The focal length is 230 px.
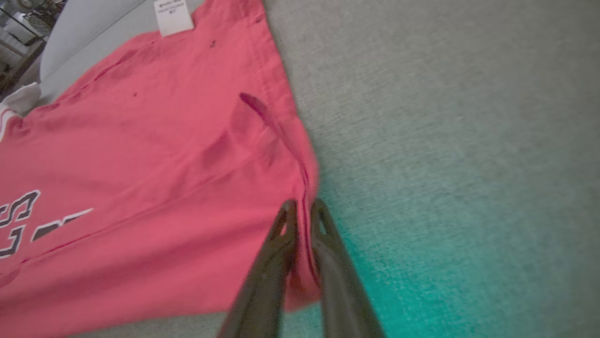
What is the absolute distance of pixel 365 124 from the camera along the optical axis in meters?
0.115

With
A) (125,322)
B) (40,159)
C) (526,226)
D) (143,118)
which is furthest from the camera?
(40,159)

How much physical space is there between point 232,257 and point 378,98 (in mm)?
106

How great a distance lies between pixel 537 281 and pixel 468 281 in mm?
25

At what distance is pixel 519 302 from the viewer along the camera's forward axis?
0.084 m

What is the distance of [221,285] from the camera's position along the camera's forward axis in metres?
0.107

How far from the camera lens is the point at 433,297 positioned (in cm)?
9.1

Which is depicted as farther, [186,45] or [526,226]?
[186,45]

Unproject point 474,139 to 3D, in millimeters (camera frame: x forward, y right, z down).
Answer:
(98, 75, -21)

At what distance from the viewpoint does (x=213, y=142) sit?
0.414ft

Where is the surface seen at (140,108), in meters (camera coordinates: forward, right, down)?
(0.164, -0.115, -0.058)

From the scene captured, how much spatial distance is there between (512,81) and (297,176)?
0.105 m

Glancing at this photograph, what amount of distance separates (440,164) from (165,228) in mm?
140

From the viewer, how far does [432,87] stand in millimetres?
109

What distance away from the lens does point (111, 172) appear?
0.495 feet

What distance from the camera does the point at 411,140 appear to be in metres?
0.106

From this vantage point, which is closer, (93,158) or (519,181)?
(519,181)

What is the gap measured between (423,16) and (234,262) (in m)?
0.162

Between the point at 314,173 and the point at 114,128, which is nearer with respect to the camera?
the point at 314,173

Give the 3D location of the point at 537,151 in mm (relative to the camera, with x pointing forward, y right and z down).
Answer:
(91, 97, -15)

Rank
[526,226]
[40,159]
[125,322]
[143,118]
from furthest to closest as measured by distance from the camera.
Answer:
[40,159]
[143,118]
[125,322]
[526,226]

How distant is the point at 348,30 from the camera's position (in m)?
0.135

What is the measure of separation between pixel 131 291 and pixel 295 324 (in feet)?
0.301
